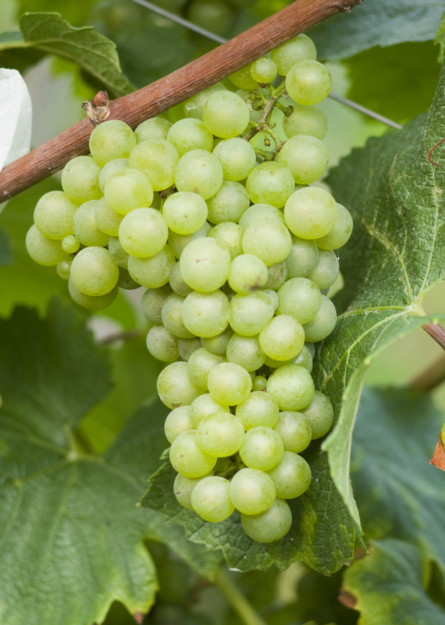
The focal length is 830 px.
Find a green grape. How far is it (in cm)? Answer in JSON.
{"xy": [205, 264], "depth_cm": 23.0}
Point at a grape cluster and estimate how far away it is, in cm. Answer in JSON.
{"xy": [217, 275], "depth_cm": 23.2}
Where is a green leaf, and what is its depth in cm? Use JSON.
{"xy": [301, 541], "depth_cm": 26.4}
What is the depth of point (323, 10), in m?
0.257
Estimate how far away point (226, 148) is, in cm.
24.9
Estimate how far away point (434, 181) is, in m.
0.276
